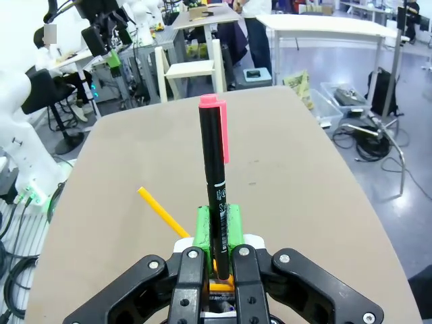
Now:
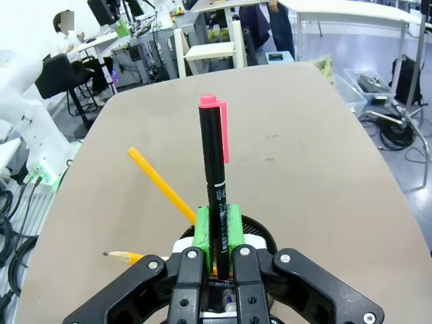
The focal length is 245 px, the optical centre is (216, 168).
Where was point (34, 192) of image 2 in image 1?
[25, 212]
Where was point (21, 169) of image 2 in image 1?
[10, 189]
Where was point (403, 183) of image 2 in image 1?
[380, 192]
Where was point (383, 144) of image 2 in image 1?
[360, 156]
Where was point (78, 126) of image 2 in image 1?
[59, 142]
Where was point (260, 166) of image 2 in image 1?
[244, 189]
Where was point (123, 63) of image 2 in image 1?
[103, 79]
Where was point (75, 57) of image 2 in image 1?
[57, 72]
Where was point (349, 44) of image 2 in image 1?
[325, 56]
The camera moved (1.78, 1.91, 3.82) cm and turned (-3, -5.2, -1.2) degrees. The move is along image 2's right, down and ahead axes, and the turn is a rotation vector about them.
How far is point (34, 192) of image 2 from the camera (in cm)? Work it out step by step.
Same point in image 1: (25, 212)
Lens distortion: too large to triangulate
Depth by eye ≈ 62.8 cm
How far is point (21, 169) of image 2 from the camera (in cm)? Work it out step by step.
Same point in image 1: (10, 189)
Lens distortion: too large to triangulate
Depth by eye ≈ 65.1 cm
